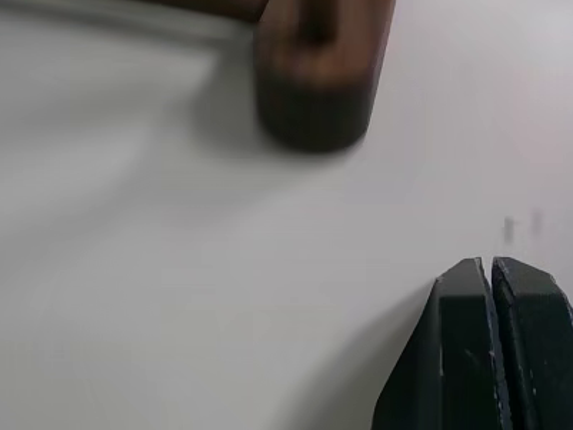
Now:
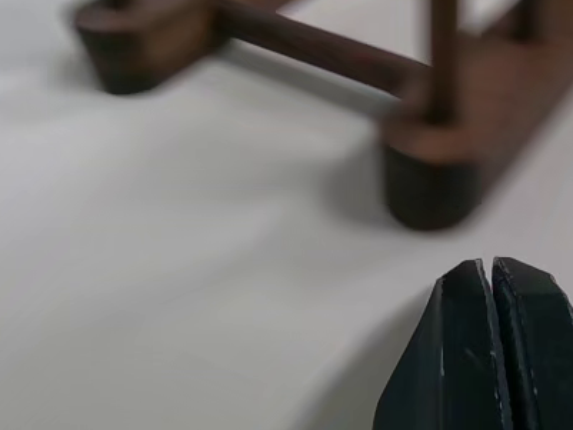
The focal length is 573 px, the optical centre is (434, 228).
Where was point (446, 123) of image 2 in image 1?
moved
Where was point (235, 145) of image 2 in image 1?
out of view
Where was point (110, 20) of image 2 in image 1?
out of view
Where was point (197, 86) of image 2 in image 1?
out of view
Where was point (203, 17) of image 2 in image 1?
out of view
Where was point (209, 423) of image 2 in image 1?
out of view
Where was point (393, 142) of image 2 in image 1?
moved
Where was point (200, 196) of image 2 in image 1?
out of view
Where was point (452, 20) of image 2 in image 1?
moved
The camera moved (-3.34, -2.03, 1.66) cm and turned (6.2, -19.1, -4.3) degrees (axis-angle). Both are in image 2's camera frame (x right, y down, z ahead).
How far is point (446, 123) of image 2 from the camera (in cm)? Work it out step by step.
Same point in image 1: it moved, so can't triangulate
Depth ≈ 11.5 cm
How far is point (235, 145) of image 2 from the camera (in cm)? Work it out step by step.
Same point in image 1: out of view, so can't triangulate
Depth ≈ 13.9 cm
